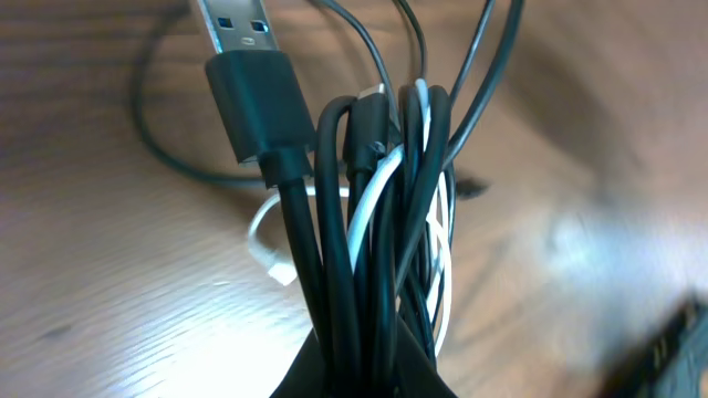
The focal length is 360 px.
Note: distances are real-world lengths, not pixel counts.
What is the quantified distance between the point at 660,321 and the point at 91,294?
54.4 centimetres

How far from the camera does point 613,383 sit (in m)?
0.363

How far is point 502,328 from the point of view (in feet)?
0.977

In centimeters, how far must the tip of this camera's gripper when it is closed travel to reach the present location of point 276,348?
14.0

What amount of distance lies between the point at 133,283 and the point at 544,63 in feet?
1.212

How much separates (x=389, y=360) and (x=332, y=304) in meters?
0.015

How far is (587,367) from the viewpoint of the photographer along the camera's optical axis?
34.7cm

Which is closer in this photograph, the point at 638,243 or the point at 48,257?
the point at 48,257

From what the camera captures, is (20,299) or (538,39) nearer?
(20,299)

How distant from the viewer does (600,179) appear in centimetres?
36.7

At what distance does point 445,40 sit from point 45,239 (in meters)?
0.283

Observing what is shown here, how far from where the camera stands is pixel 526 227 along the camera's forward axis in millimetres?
315

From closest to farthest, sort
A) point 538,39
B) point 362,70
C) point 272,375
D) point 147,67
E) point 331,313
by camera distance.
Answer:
1. point 331,313
2. point 147,67
3. point 272,375
4. point 362,70
5. point 538,39

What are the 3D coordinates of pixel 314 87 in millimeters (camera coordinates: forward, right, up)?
(231, -28, 72)

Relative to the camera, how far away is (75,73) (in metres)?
0.175

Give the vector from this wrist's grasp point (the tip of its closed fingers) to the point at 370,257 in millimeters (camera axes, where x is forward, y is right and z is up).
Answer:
(-17, 4, 21)

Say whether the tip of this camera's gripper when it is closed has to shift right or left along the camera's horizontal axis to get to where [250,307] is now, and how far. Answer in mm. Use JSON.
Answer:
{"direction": "left", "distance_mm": 61}

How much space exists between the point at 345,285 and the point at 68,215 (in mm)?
172

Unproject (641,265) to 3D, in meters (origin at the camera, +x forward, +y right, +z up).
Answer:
(0.395, 0.316, -0.074)

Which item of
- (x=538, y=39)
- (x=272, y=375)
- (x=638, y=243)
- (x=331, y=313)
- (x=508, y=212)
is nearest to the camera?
(x=331, y=313)

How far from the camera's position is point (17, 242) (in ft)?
0.537

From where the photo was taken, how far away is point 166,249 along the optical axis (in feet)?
0.626

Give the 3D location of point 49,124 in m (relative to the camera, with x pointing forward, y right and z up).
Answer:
(0.170, -0.148, 0.036)

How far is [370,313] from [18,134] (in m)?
0.192

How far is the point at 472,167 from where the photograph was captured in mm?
290

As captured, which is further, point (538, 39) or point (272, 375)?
point (538, 39)

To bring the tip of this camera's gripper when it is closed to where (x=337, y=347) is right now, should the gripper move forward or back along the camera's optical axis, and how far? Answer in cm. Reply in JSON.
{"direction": "back", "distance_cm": 2.6}
